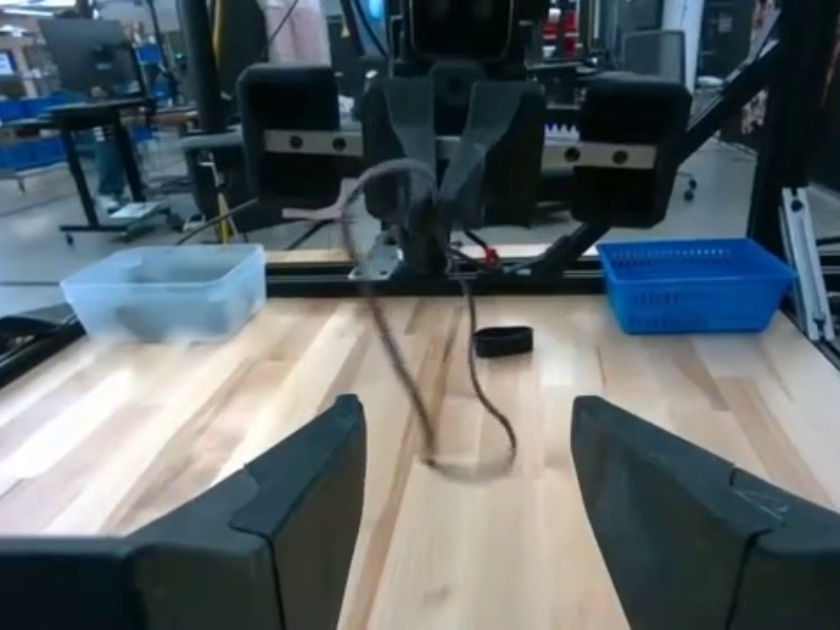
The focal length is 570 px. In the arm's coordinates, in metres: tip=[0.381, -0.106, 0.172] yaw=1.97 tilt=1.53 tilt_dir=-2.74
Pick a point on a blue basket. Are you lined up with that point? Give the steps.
Blue basket: pixel (704, 286)
Where the gripper would land if lowered vertically: below the picture
Gap right in the picture ≈ 0.230 m
Gap up in the picture ≈ 0.366 m
Picture right, in the arm's axes = (cos(yaw), sin(yaw)) = (cos(1.97), sin(1.97)) = (-0.389, 0.921)
Picture up, in the arm's axes = (-sin(yaw), cos(yaw)) = (-0.921, -0.389)
Move = gap right · picture right + gap up · picture up = 0.230 · (-0.389, 0.921) + 0.366 · (-0.921, -0.389) = (-0.427, 0.069) m
New position = tip + move = (0.381, -0.106) + (-0.427, 0.069) = (-0.046, -0.037) m
Distance to move = √((-0.427)² + 0.069²) = 0.433 m
Lined up (within 0.02 m)? 0.433 ≥ 0.02, so no
